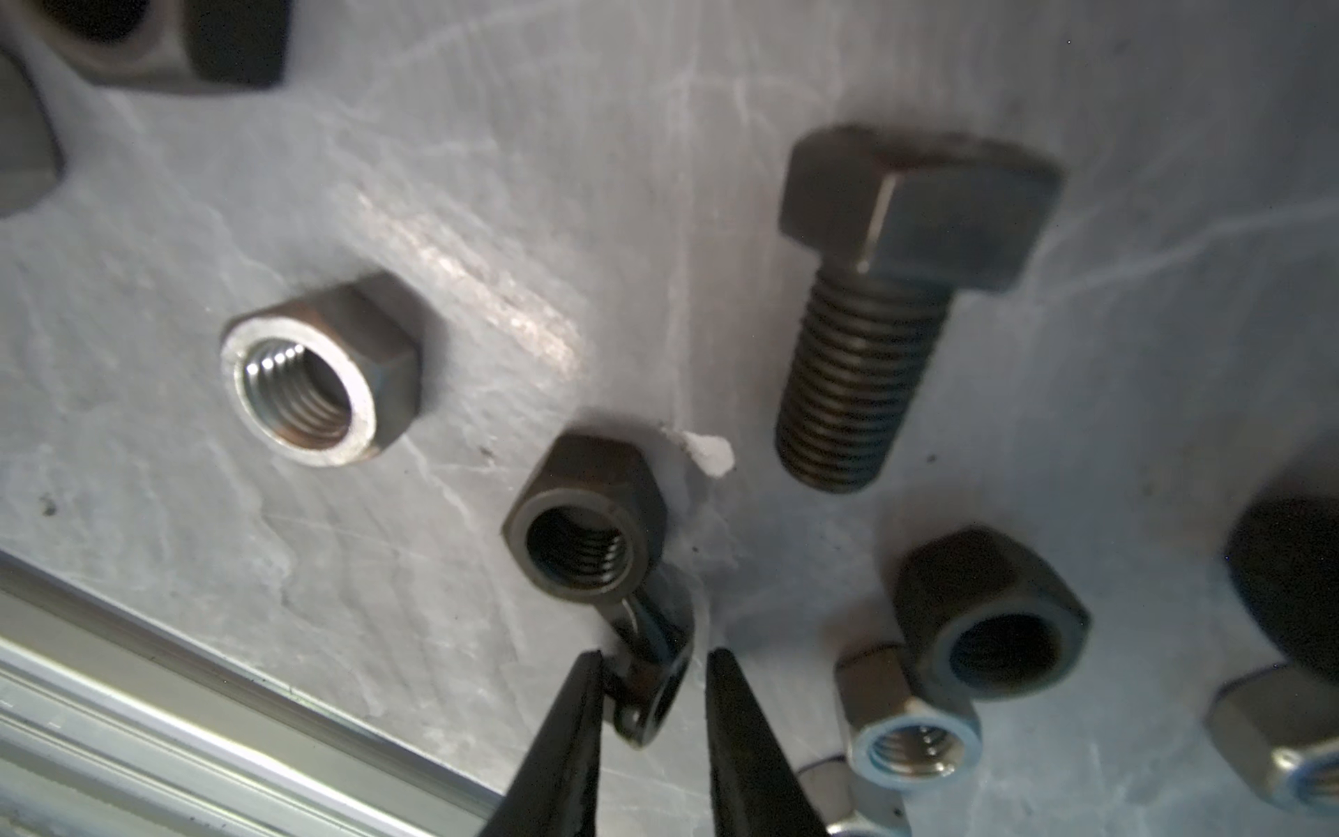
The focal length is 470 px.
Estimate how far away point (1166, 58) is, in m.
0.052
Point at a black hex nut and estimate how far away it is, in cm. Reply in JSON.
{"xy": [992, 640], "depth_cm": 7.9}
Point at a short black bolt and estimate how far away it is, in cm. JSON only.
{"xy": [918, 210], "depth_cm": 4.1}
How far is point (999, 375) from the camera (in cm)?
7.0
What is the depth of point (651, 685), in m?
0.086
